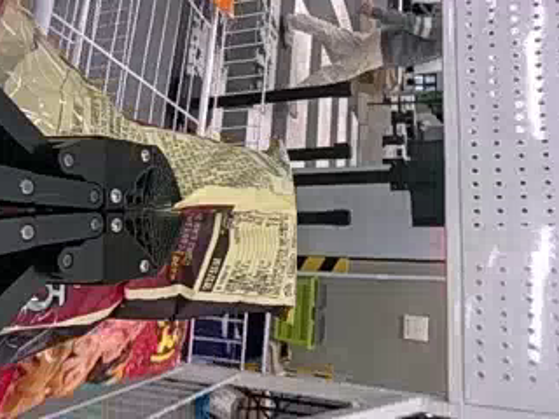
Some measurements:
Operator: i need the depth for the red bag @ (x=95, y=353)
Use inches. Number only. Write 'none' for anything that's not in the picture.
Robot: 13.2
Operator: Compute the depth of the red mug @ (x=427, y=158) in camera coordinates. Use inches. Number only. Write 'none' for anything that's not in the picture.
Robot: none
Operator: Estimate how far from the lens point (x=533, y=264) is. Use inches. Number only.
Robot: 15.3
